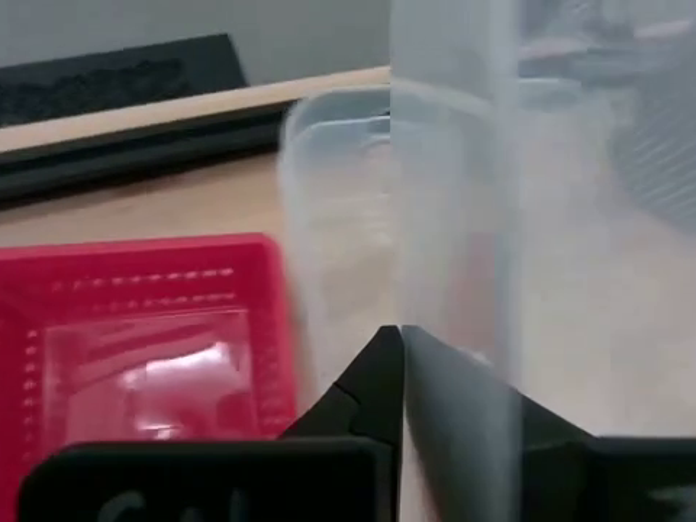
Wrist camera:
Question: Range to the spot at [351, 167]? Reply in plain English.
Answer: The spot at [351, 167] sits 10.6 in from the camera.

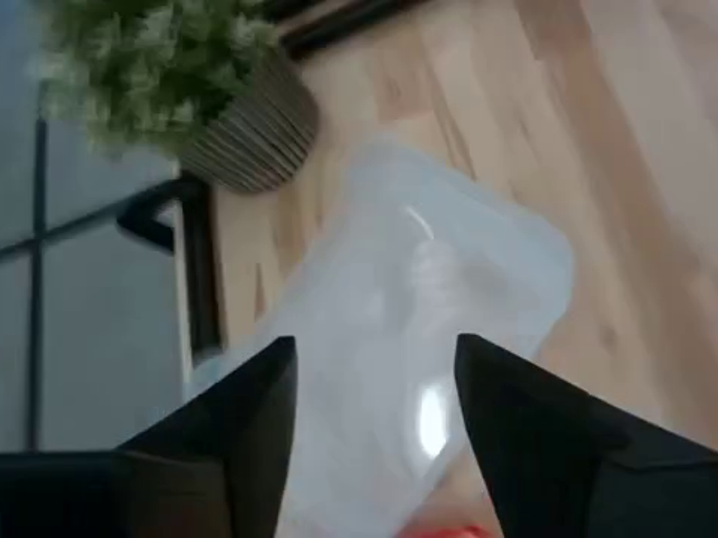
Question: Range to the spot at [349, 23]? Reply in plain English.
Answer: The spot at [349, 23] sits 18.0 in from the camera.

